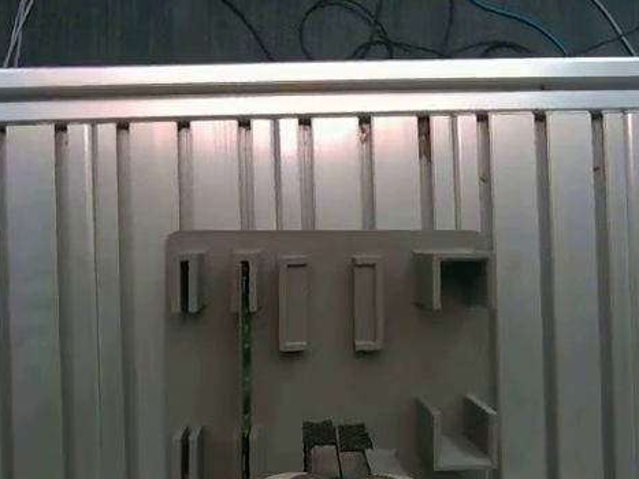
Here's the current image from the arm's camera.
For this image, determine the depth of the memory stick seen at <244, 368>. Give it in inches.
12.9
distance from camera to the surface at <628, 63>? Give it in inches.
14.7
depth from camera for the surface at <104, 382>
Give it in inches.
13.5
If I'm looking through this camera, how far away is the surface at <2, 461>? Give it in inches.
13.3
